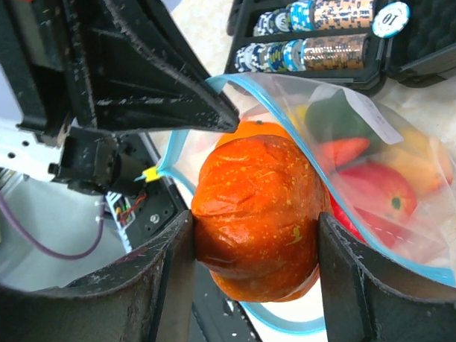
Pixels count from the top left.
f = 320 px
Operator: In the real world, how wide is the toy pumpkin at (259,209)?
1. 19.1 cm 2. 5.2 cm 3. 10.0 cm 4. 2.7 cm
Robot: 2. 5.2 cm
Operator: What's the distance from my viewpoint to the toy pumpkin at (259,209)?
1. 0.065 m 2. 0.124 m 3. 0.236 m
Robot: 2. 0.124 m
